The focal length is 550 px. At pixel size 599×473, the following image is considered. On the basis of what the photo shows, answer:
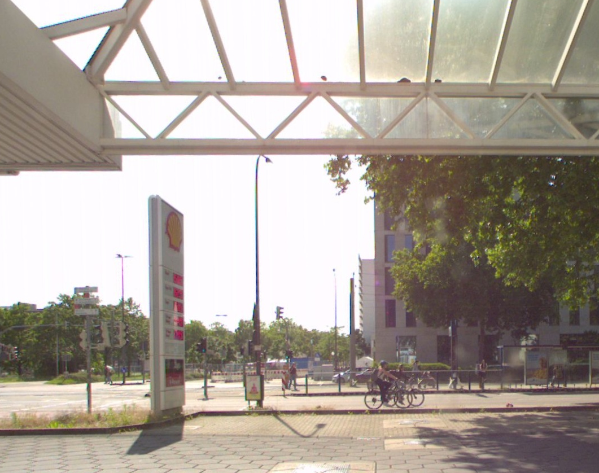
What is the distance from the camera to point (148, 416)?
14.1 meters

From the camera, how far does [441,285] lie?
52.5m

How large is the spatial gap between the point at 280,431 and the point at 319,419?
2.40m

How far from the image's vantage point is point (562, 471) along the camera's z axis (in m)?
6.65

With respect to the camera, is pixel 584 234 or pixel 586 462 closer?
pixel 586 462

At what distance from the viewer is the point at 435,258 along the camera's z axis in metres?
48.9

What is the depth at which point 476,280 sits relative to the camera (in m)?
48.0

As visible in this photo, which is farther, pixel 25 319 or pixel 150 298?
pixel 25 319

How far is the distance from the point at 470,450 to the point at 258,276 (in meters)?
12.6

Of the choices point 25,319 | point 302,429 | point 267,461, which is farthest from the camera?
point 25,319

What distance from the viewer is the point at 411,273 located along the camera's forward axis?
51.9 metres

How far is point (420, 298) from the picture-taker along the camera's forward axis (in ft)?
168

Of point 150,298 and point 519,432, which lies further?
point 150,298

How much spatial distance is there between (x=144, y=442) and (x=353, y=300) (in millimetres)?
23997

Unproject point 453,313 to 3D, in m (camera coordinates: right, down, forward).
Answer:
(15.66, 7.41, 54.15)

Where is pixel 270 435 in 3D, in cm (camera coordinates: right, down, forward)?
(-65, 428, 1180)

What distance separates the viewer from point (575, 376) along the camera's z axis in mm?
37269

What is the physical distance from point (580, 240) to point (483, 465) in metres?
8.14

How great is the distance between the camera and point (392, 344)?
64.6 meters

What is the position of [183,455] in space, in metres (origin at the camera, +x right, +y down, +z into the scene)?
(-1.97, 3.67, 9.34)

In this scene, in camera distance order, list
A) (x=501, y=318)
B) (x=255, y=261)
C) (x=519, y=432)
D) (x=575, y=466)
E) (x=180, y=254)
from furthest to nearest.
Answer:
(x=501, y=318) > (x=255, y=261) > (x=180, y=254) > (x=519, y=432) > (x=575, y=466)

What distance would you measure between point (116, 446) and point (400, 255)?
154 feet

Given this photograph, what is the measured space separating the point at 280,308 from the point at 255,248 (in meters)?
27.3
